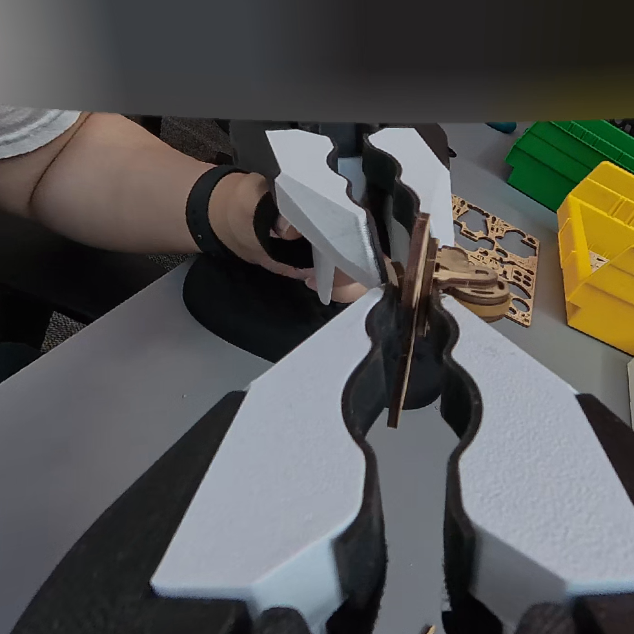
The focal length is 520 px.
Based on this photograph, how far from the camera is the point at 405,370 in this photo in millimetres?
145

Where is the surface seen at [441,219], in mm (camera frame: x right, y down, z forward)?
(45, -34, 177)

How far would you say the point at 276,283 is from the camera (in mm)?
360

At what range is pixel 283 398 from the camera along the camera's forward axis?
0.317 feet

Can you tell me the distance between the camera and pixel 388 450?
305mm

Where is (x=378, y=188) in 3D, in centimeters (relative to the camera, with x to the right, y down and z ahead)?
(3.0, -5.7, 23.3)

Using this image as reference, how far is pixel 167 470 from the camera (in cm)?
8.5

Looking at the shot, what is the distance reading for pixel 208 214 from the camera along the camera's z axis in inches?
13.88

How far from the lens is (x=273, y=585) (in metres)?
0.066

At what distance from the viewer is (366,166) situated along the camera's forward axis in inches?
8.87

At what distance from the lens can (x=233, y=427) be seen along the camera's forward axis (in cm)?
9.1

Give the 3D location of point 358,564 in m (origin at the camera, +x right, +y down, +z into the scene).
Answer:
(0.006, 0.034, 0.071)

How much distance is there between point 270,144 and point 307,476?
0.547 ft
